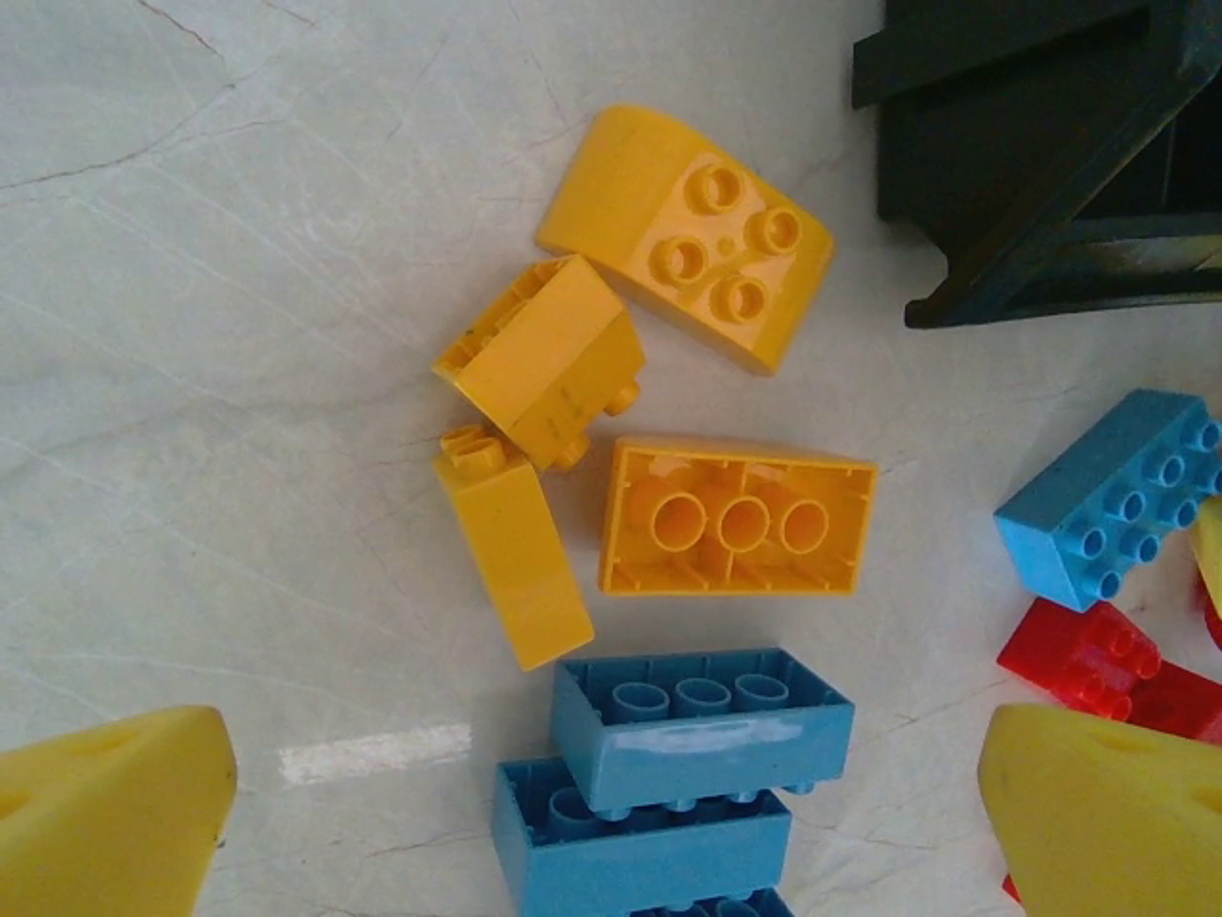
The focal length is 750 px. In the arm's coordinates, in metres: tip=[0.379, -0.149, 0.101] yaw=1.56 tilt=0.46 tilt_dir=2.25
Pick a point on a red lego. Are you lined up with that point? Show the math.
Red lego: at (1089, 658)
Where the gripper would land: (507, 610)
Gap right in the image: about 0.172 m
Gap up in the image: about -0.043 m
Image right, in the arm's axes = (cos(yaw), sin(yaw)) = (cos(1.56), sin(1.56)) = (0.011, 1.000)
Image up, in the arm's axes = (-sin(yaw), cos(yaw)) = (-1.000, 0.011)
Move = gap right * image right + gap up * image up = 0.172 * (0.011, 1.000) + (-0.043) * (-1.000, 0.011) = (0.045, 0.172) m
New position = tip + move = (0.379, -0.149) + (0.045, 0.172) = (0.424, 0.023) m
Length of the move = sqrt(0.045^2 + 0.172^2) = 0.178 m
Lined up (within 0.02 m)? 0.178 >= 0.02, so no
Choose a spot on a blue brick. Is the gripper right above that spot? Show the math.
Blue brick: at (569, 864)
Where the gripper would land: (507, 610)
Gap right in the image: about 0.012 m
Gap up in the image: about -0.059 m
Image right, in the arm's axes = (cos(yaw), sin(yaw)) = (cos(1.56), sin(1.56)) = (0.011, 1.000)
Image up, in the arm's axes = (-sin(yaw), cos(yaw)) = (-1.000, 0.011)
Move = gap right * image right + gap up * image up = 0.012 * (0.011, 1.000) + (-0.059) * (-1.000, 0.011) = (0.059, 0.011) m
New position = tip + move = (0.379, -0.149) + (0.059, 0.011) = (0.438, -0.138) m
Length of the move = sqrt(0.059^2 + 0.011^2) = 0.060 m
Lined up (within 0.02 m)? 0.060 >= 0.02, so no
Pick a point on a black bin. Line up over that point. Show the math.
Black bin: at (1051, 128)
Where the gripper would land: (507, 610)
Gap right in the image: about 0.093 m
Gap up in the image: about 0.085 m
Image right, in the arm's axes = (cos(yaw), sin(yaw)) = (cos(1.56), sin(1.56)) = (0.011, 1.000)
Image up, in the arm's axes = (-sin(yaw), cos(yaw)) = (-1.000, 0.011)
Move = gap right * image right + gap up * image up = 0.093 * (0.011, 1.000) + 0.085 * (-1.000, 0.011) = (-0.084, 0.094) m
New position = tip + move = (0.379, -0.149) + (-0.084, 0.094) = (0.295, -0.055) m
Length of the move = sqrt((-0.084)^2 + 0.094^2) = 0.126 m
Lined up before the move (within 0.02 m)? 0.126 >= 0.02, so no
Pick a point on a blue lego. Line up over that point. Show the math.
Blue lego: at (1096, 514)
Where the gripper would land: (507, 610)
Gap right in the image: about 0.168 m
Gap up in the image: about 0.000 m
Image right, in the arm's axes = (cos(yaw), sin(yaw)) = (cos(1.56), sin(1.56)) = (0.011, 1.000)
Image up, in the arm's axes = (-sin(yaw), cos(yaw)) = (-1.000, 0.011)
Move = gap right * image right + gap up * image up = 0.168 * (0.011, 1.000) + 0.000 * (-1.000, 0.011) = (0.002, 0.168) m
New position = tip + move = (0.379, -0.149) + (0.002, 0.168) = (0.381, 0.019) m
Length of the move = sqrt(0.002^2 + 0.168^2) = 0.168 m
Lined up before the move (within 0.02 m)? 0.168 >= 0.02, so no
